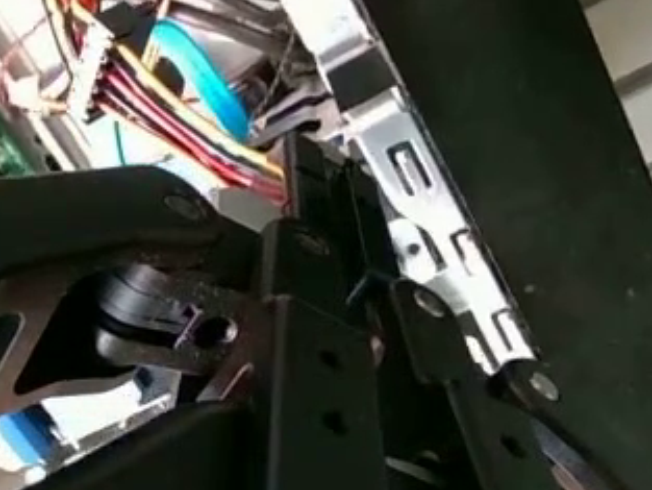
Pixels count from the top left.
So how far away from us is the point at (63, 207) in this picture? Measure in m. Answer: 0.098 m
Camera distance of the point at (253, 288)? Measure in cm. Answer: 11.0 cm
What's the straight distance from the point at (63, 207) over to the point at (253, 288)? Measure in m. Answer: 0.027 m
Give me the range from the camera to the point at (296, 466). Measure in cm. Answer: 7.5 cm
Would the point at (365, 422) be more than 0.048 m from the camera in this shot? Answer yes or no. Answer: yes
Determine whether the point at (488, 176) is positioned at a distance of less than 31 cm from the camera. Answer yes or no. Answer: yes
